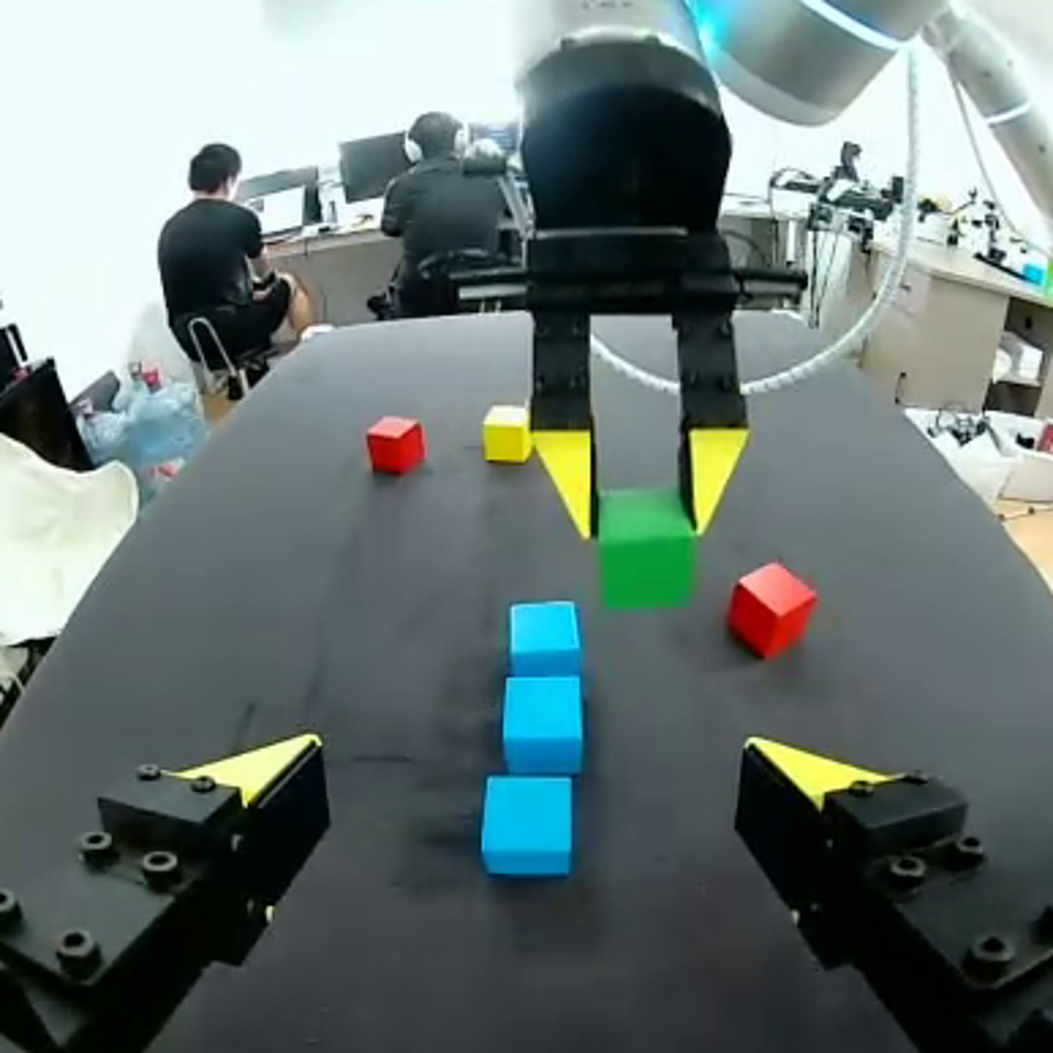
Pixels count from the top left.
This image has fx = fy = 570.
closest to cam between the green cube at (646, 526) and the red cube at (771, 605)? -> the green cube
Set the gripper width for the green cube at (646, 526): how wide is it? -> around 3.1 cm
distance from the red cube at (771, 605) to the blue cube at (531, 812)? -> around 14.6 cm
